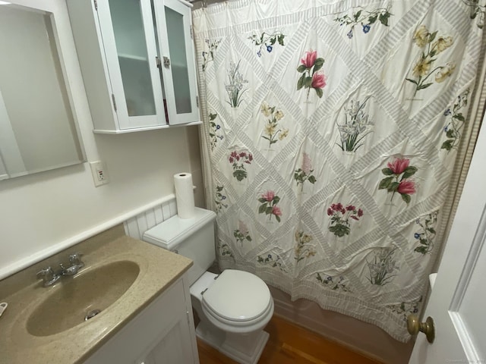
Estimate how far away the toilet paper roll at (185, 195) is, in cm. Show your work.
Endpoints: (182, 172), (187, 218)
Actual size ≈ 28.3 cm
Size in pixels = √((187 − 182)² + (218 − 172)²) = 46 px
Focal length ≈ 230 px
Distance = focal length × actual size / size in pixels = 230 × 28.3 / 46 = 141.5 cm
